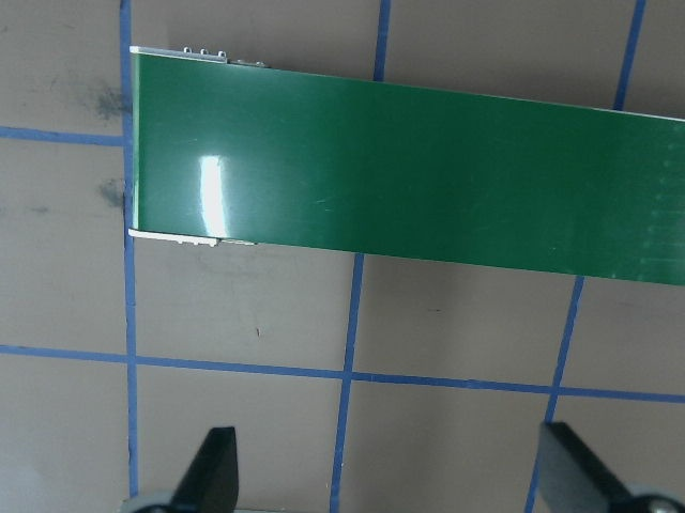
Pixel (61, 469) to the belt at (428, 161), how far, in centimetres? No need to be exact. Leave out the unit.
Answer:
55
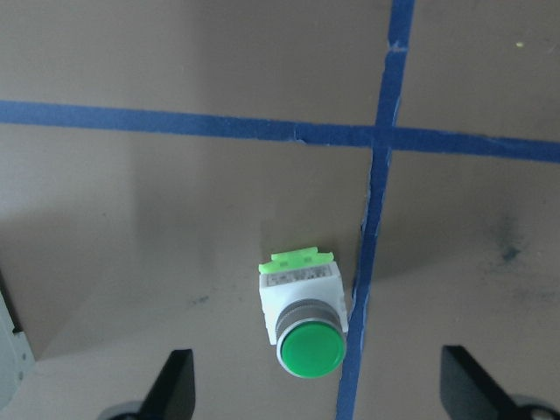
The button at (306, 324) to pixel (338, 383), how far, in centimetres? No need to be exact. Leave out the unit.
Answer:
10
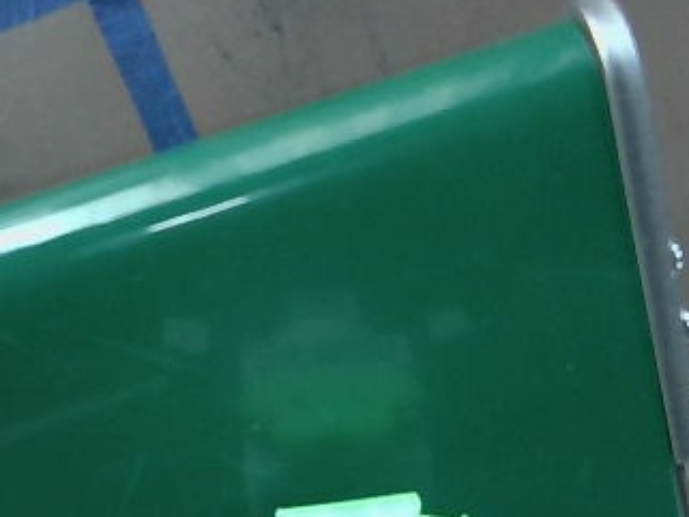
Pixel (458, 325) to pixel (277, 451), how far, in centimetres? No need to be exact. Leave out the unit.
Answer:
4
